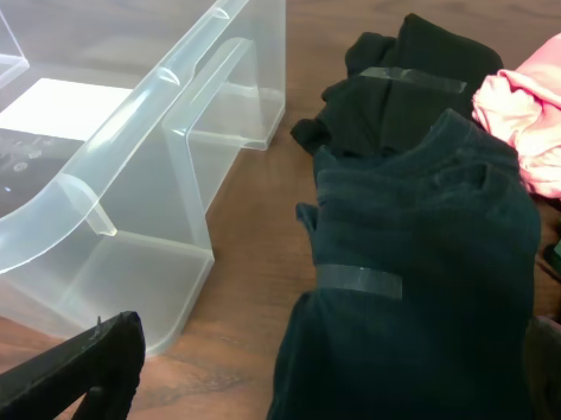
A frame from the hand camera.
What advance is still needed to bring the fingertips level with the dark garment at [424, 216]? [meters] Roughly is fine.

0.13 m

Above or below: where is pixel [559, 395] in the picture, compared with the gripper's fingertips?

below

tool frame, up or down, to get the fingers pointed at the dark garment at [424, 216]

down

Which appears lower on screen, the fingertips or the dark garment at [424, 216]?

the fingertips

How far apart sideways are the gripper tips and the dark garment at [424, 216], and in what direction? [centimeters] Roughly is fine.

5 cm right

